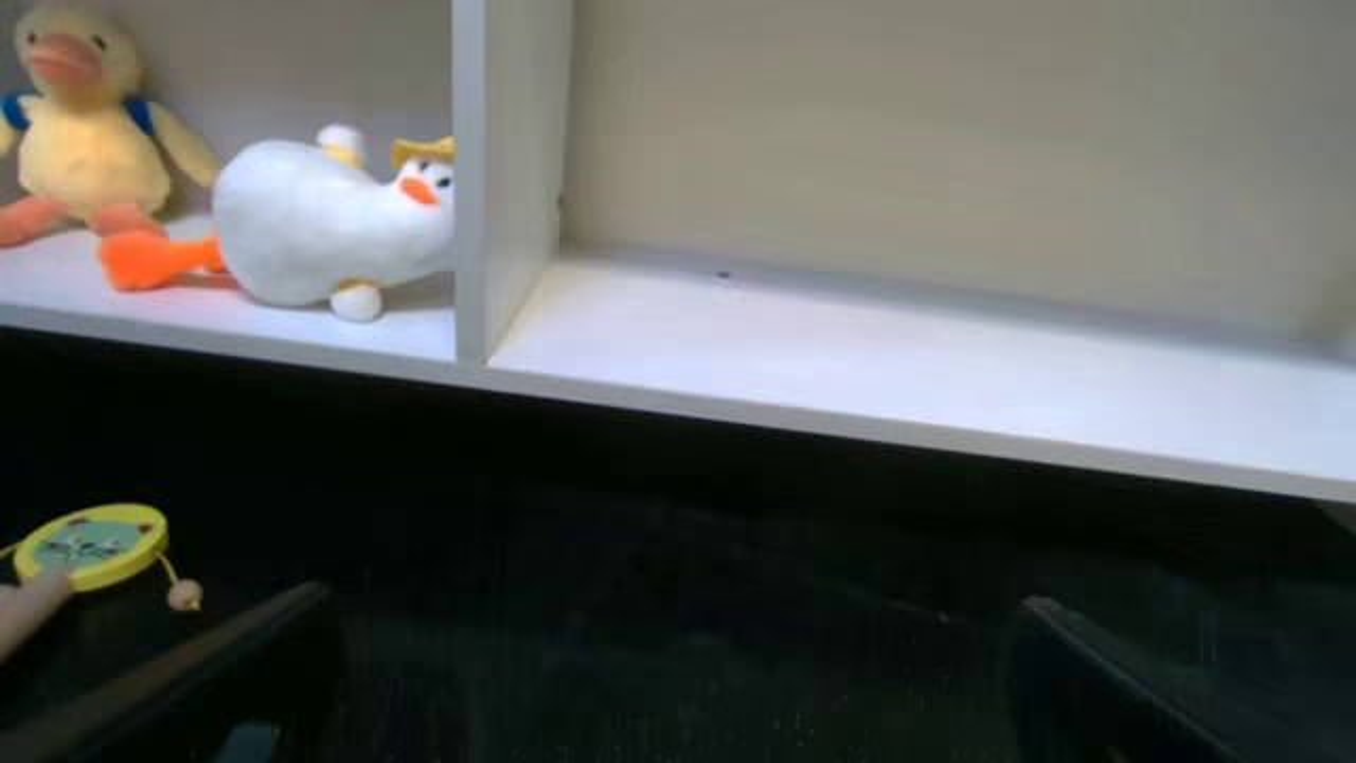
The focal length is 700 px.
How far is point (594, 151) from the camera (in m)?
0.46
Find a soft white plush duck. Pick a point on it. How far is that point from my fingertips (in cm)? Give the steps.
Where the fingertips would meet: pixel (676, 633), depth ~ 9.7 cm
Soft white plush duck: pixel (327, 234), depth ~ 30.6 cm
Forward = object depth - fingertip depth = 30.6 - 9.7 = 20.9 cm
Right of the fingertips ~ -15.4 cm
Down from the fingertips ~ -10.2 cm
Total distance = sqrt(forward**2 + right**2 + down**2) = sqrt(20.9**2 + (-15.4)**2 + (-10.2)**2) = 27.9 cm
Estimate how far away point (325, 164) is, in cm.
31.4
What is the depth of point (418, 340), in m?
0.32
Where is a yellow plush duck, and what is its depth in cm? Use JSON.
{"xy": [92, 168], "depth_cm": 36.7}
